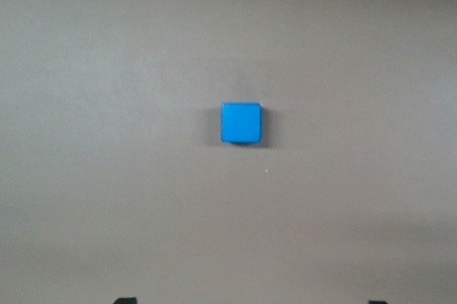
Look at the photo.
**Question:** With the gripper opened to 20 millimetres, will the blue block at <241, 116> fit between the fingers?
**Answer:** no

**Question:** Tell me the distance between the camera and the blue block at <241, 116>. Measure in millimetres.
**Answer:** 494 millimetres

